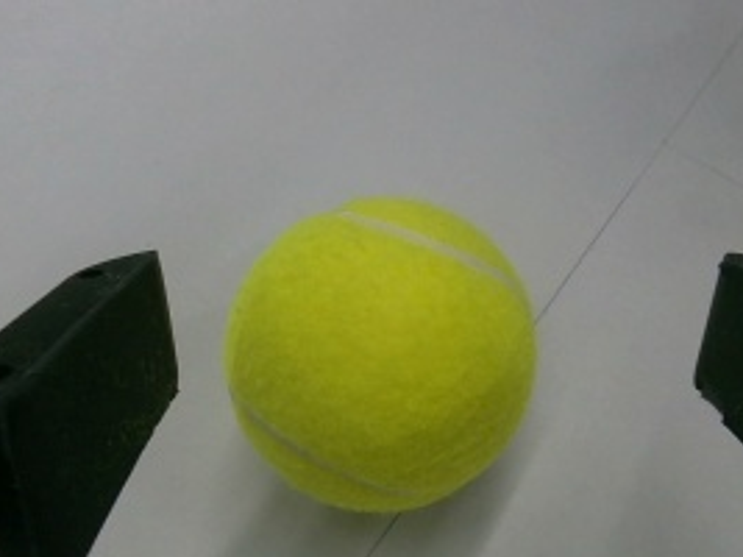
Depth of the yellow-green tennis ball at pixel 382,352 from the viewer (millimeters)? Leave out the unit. 101
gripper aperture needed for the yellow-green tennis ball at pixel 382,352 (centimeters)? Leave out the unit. 5.9
